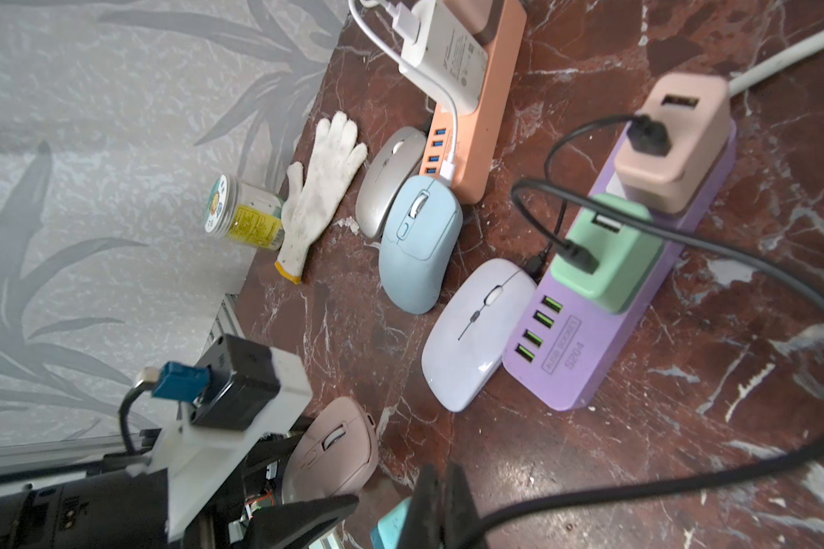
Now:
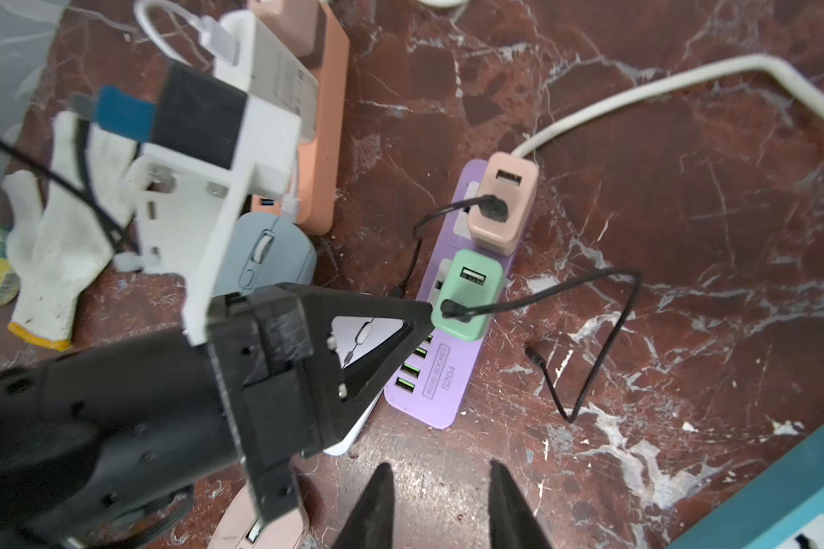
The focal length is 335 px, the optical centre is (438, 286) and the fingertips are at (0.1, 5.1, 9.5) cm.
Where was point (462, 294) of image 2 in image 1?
[588, 241]
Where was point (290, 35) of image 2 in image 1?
[466, 13]
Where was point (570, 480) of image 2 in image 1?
[741, 546]
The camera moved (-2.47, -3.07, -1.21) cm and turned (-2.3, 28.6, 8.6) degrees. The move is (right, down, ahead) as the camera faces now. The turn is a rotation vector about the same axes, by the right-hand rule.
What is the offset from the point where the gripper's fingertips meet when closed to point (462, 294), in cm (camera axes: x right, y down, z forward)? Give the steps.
Same point in image 1: (588, 241)
Lens distortion: small
Without the rotation = (588, 241) rotated by (2.3, -28.6, -8.6) degrees = (404, 223)
Disparity in y = 223 − 294 = -71 px
Pixels from centre = 223 − 286 = -63 px
Depth = (focal length × move down − pixels from centre × move ahead) / disparity = (335 × (-3.07) − (-63) × (-1.21)) / (-71) = (-1028.45 − 76.23) / (-71) = -1104.68 / (-71) = 15.6 cm
Right of the camera = (x − centre x) × depth / focal length = (462 − 438) × 15.6 / 335 = 1.1 cm
Down from the camera = (y − centre y) × depth / focal length = (294 − 286) × 15.6 / 335 = 0.4 cm
From the fingertips = (right, down, depth) − fingertips = (1.1, 0.4, 15.6) − (0.1, 5.1, 9.5) = (1.0, -4.7, 6.1) cm
Between the fingers? no
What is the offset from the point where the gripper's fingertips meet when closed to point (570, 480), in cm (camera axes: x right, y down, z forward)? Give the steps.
Same point in image 1: (741, 546)
Lens distortion: small
Without the rotation = (741, 546) rotated by (2.3, -28.6, -8.6) degrees = (538, 440)
Disparity in y = 440 − 480 = -40 px
Pixels from centre = 440 − 286 = 154 px
Depth = (focal length × move down − pixels from centre × move ahead) / disparity = (335 × (-3.07) − 154 × (-1.21)) / (-40) = (-1028.45 − (-186.34)) / (-40) = -842.11 / (-40) = 21.1 cm
Right of the camera ≈ 8.3 cm
Down from the camera ≈ 11.4 cm
From the fingertips = (right, down, depth) − fingertips = (8.3, 11.4, 21.1) − (0.1, 5.1, 9.5) = (8.2, 6.3, 11.6) cm
Between the fingers? no
